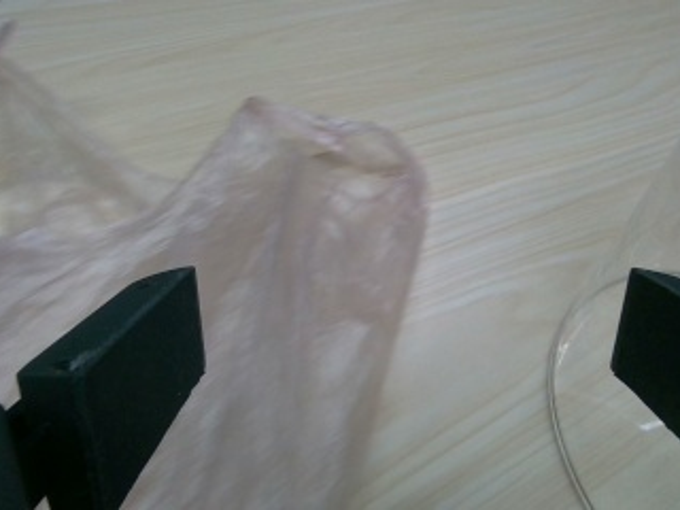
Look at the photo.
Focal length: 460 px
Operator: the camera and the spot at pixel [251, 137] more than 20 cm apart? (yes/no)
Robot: Yes
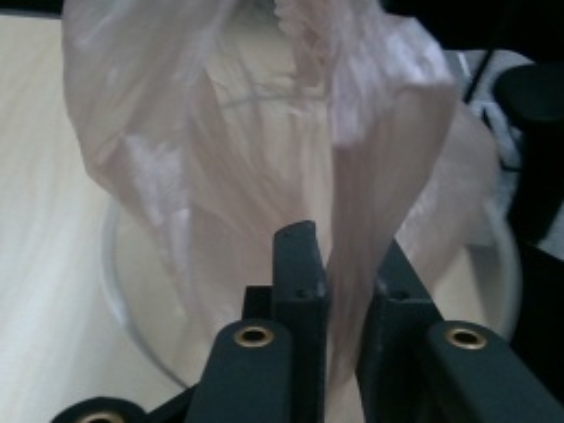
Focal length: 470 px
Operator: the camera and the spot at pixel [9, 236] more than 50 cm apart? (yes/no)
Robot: No
